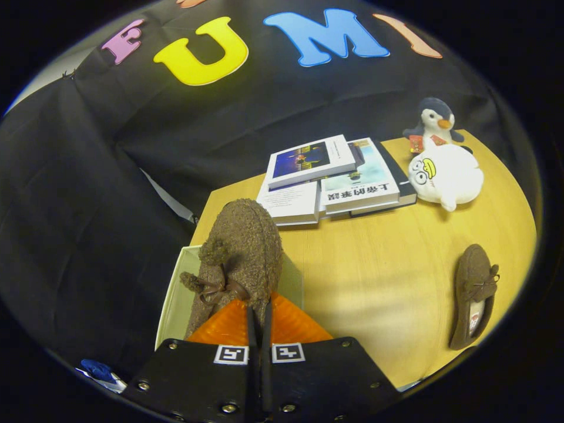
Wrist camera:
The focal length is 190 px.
nearest to cam (the wooden desk located at (x=377, y=275)|the storage box located at (x=174, y=300)) ... storage box
nearest to cam (the spot at (x=404, y=213)|the fuzzy brown shoe located at (x=239, y=252)) ... fuzzy brown shoe located at (x=239, y=252)
nearest to cam (the spot at (x=295, y=215)|the spot at (x=407, y=311)) ... spot at (x=407, y=311)
nearest to cam (the spot at (x=361, y=255)|the spot at (x=215, y=92)) ... spot at (x=361, y=255)
